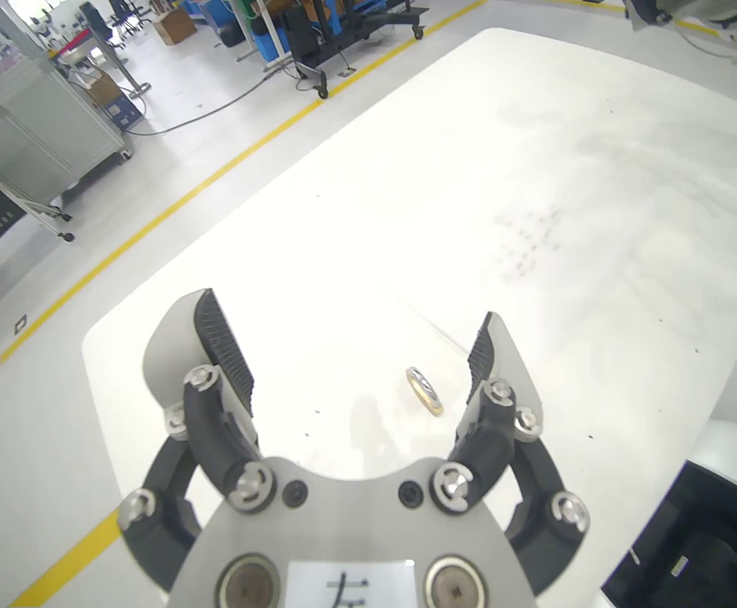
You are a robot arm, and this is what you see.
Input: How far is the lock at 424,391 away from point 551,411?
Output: approx. 4.9 in
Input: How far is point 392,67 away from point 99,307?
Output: approx. 101.7 in
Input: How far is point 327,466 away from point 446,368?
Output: approx. 5.8 in
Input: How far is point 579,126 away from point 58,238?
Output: approx. 128.2 in
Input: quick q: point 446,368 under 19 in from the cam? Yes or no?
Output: yes
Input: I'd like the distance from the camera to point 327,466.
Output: approx. 10.1 in
